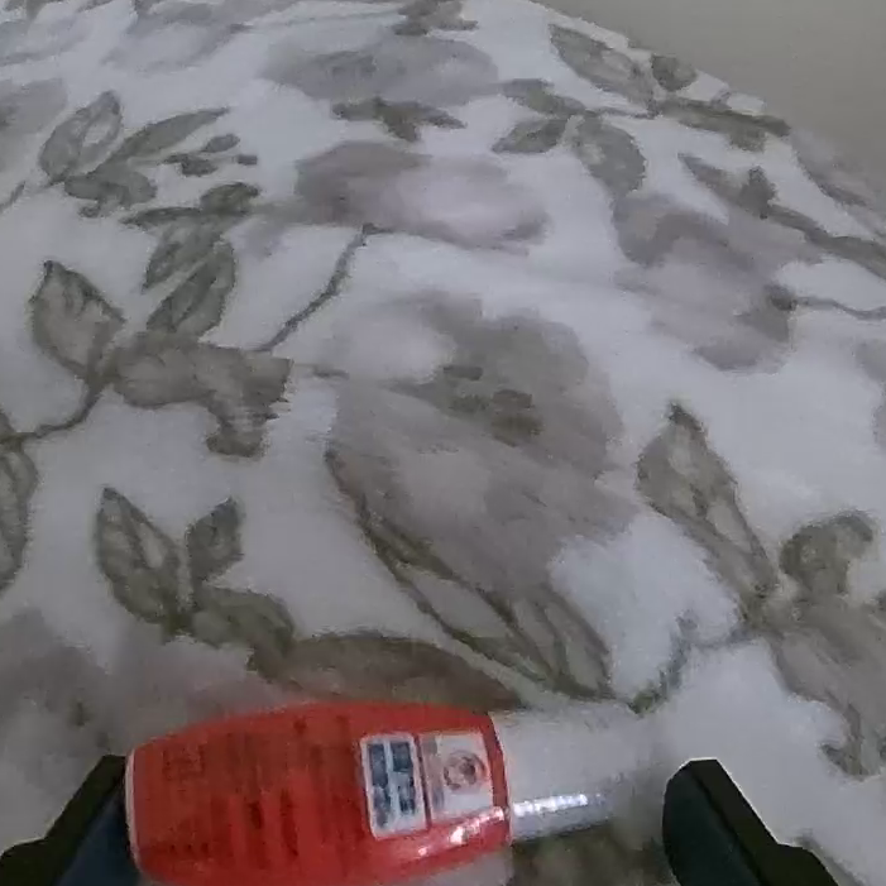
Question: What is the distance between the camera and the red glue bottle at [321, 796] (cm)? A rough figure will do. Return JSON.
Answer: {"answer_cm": 10}

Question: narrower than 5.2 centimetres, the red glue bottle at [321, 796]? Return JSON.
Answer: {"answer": true}

